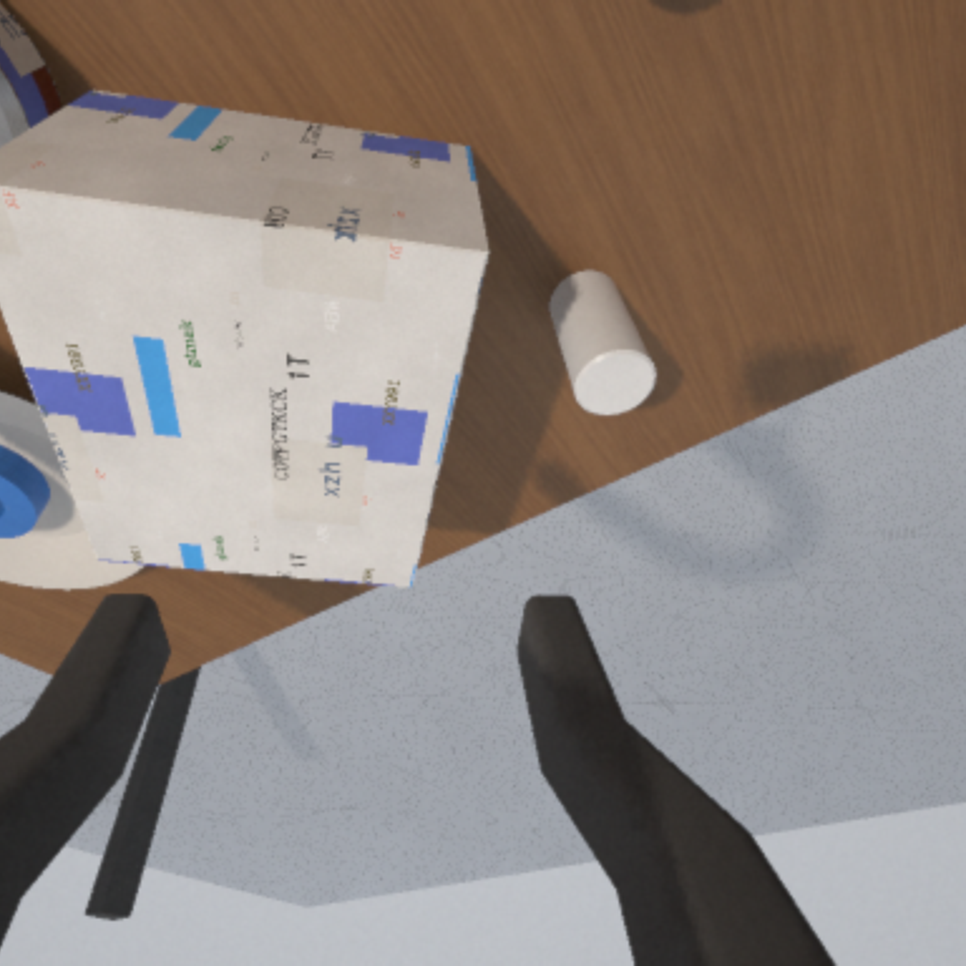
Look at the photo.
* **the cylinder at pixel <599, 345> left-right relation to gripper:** Right.
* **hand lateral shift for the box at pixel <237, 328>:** Left by 4 cm.
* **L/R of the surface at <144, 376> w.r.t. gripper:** Left.
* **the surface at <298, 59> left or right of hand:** Left.
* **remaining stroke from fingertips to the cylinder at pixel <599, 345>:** 13 cm.
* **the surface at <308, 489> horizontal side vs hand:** Left.
